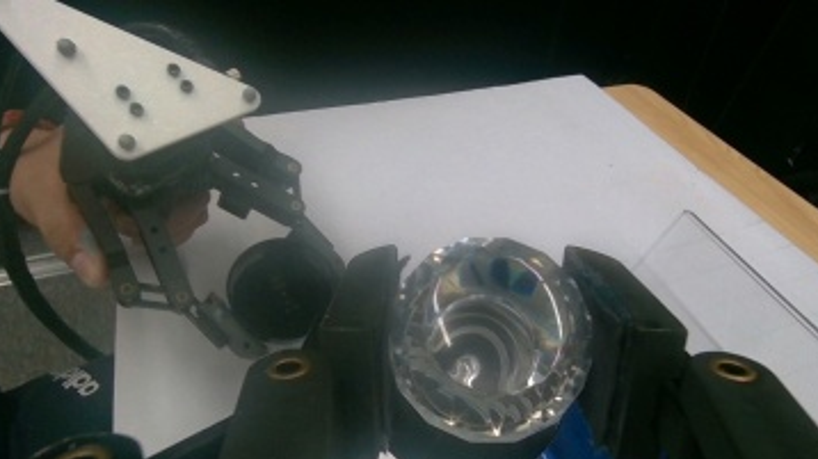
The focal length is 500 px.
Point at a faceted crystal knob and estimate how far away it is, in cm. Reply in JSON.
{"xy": [490, 332], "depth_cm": 8.7}
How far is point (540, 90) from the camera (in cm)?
55.2
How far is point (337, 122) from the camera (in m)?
0.473
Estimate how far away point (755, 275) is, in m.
0.244
